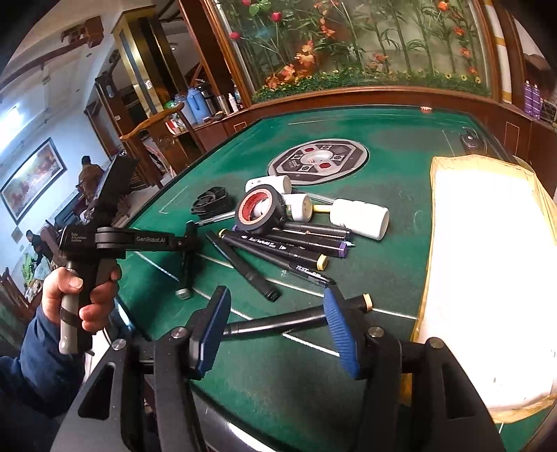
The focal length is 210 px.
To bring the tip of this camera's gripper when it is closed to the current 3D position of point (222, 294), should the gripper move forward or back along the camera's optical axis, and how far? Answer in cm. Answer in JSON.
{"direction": "back", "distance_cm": 2.4}

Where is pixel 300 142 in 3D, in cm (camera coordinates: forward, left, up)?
(47.1, -5.3, 21.8)

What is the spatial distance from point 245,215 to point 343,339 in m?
0.20

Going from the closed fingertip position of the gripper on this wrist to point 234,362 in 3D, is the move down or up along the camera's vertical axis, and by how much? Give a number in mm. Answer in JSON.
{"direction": "down", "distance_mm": 73}

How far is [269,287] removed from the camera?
0.20 m

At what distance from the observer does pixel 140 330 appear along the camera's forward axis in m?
0.20

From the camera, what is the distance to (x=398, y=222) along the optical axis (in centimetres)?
21.3

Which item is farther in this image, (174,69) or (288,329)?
(174,69)

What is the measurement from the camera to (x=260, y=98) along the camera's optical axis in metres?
1.40

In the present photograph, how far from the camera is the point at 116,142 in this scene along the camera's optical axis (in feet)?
10.22

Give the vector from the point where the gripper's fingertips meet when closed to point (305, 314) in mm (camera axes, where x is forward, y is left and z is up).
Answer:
(33, -21, -27)

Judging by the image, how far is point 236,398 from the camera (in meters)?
0.13

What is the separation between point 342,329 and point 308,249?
136 mm

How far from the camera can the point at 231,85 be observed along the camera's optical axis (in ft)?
4.72

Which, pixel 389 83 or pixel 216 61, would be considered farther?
pixel 216 61

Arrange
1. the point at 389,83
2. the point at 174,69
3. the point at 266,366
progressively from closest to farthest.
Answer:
1. the point at 266,366
2. the point at 389,83
3. the point at 174,69

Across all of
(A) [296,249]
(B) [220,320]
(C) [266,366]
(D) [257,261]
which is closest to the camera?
(B) [220,320]

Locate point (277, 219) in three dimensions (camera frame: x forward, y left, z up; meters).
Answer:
(0.236, 0.000, 0.016)

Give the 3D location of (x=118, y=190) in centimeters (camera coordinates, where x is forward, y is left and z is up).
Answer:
(16.2, 15.5, 4.2)

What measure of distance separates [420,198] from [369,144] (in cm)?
19.3

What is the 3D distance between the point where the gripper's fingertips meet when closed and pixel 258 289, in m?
0.08

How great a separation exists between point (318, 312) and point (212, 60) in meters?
1.93

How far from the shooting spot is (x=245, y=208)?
256 millimetres

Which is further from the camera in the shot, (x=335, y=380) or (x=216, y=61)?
(x=216, y=61)

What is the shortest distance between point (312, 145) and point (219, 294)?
0.41 meters

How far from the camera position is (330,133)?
0.46 metres

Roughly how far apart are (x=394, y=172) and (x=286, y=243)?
205 millimetres
